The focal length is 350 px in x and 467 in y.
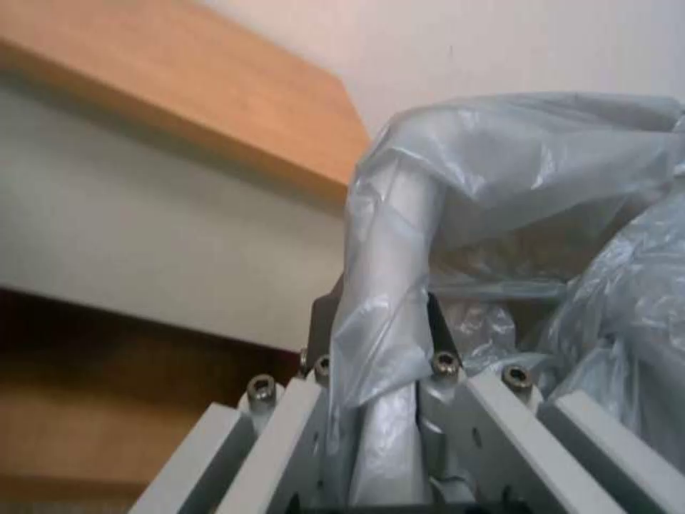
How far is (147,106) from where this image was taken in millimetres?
240

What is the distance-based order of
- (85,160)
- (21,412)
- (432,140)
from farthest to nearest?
(21,412) → (85,160) → (432,140)

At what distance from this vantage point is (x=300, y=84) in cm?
43.0

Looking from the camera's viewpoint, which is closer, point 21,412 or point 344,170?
point 344,170

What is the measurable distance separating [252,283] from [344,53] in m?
0.36

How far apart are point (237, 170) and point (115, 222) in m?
0.11

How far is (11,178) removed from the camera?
25.7 centimetres

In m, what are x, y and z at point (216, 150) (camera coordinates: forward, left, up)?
(0.259, 0.093, 0.063)

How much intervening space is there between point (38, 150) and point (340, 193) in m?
0.23

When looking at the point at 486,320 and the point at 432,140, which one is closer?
the point at 432,140

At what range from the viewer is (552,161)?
134 millimetres

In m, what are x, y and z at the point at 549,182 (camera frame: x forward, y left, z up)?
(0.134, -0.082, 0.023)

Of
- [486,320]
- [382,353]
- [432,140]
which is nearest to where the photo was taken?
[382,353]

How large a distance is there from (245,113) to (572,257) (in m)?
0.25

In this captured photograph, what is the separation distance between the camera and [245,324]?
0.36 metres

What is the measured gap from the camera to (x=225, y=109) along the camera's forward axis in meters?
0.28

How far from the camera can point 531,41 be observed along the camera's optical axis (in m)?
0.60

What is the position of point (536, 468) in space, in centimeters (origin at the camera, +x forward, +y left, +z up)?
(6.7, -3.8, -3.0)

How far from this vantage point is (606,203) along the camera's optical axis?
0.15 metres

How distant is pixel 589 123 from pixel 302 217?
0.723ft

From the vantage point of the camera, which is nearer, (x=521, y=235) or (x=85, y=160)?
(x=521, y=235)

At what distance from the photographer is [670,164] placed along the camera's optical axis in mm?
144

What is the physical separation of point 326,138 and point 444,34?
35.1cm
